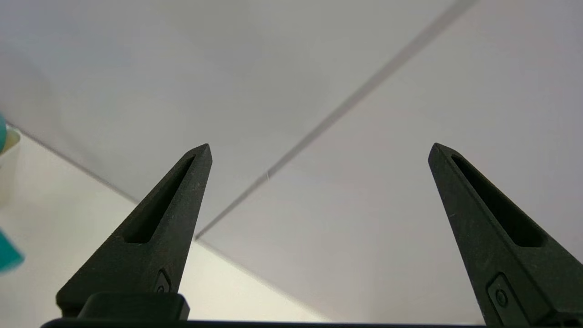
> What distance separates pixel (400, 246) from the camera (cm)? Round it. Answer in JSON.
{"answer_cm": 39}
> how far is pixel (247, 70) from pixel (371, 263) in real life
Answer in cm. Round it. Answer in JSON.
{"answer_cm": 32}
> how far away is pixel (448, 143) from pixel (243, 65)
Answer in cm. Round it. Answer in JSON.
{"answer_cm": 20}
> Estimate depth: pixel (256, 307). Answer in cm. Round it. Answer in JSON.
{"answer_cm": 49}
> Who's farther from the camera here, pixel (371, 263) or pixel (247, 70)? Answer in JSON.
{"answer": "pixel (371, 263)"}
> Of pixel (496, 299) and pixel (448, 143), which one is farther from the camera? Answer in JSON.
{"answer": "pixel (448, 143)"}
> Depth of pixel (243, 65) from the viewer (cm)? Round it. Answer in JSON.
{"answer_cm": 27}
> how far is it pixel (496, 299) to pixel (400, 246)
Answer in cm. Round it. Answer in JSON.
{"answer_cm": 33}
